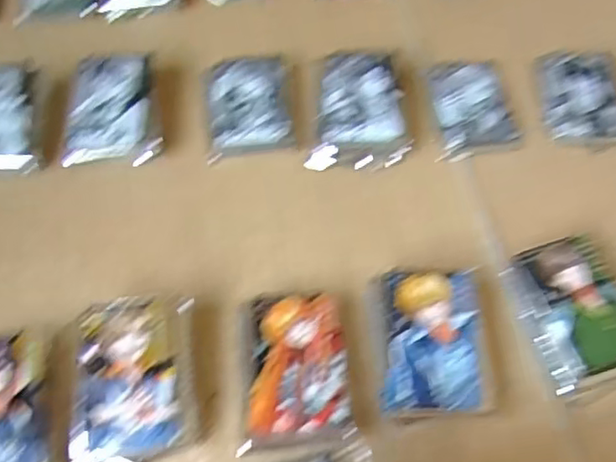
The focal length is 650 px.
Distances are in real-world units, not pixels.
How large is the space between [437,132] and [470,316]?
0.168 m

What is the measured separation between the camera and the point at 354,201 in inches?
18.22

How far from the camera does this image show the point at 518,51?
1.773 ft

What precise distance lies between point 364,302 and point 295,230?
7.6 centimetres

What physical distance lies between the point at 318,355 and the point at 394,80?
22.1 centimetres

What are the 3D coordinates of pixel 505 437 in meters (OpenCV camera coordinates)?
(0.115, 0.120, 0.377)

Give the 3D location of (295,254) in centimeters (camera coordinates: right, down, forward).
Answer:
(-0.9, 1.6, 44.0)

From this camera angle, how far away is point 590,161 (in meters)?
0.499

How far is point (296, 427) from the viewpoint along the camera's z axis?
35.7 cm

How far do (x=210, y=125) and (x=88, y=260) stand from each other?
0.136 meters

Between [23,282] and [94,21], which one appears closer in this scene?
[23,282]

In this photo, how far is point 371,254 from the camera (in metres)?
0.436

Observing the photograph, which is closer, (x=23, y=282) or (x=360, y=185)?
(x=23, y=282)

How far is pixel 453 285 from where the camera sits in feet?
1.288

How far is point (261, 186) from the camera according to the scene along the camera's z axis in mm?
472

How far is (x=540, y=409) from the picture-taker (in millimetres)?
381

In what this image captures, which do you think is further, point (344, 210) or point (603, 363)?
point (344, 210)

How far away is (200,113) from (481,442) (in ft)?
1.017

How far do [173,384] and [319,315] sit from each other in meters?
0.095

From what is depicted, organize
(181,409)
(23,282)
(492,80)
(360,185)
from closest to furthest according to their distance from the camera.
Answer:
(181,409) < (23,282) < (360,185) < (492,80)

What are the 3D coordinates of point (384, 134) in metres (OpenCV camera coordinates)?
(0.055, -0.069, 0.467)

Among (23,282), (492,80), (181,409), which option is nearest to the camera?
(181,409)

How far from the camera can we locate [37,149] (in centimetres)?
47.0
